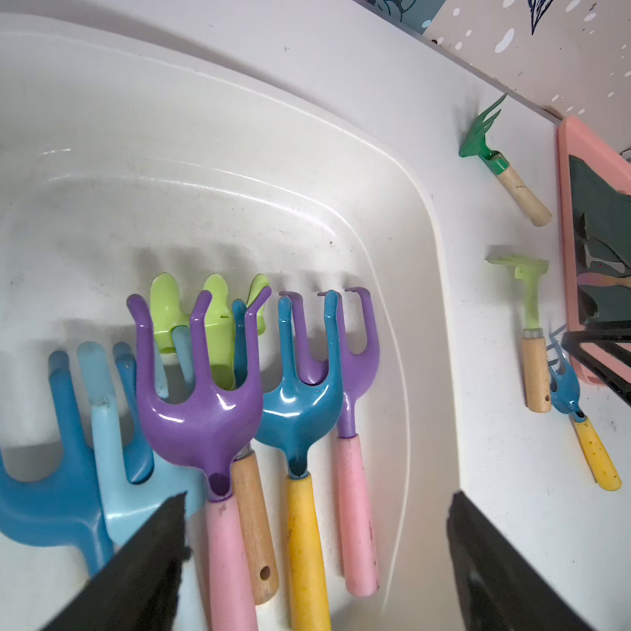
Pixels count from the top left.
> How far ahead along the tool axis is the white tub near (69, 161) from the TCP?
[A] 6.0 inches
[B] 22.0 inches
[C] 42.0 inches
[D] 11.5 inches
[A] 6.0 inches
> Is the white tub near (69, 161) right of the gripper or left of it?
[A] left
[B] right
[A] left
